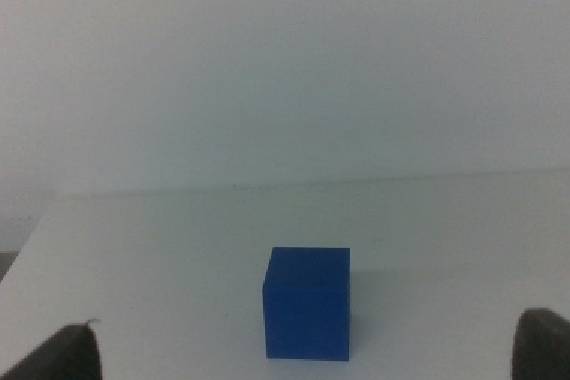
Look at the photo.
Straight-line distance, the white table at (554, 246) to the blue cube at (307, 304): 9.1 inches.
The physical width of the blue cube comes out to 2.0 inches.
From the viewpoint of this photo, the white table is 20.5 inches away.
The depth of the blue cube is 15.6 inches.
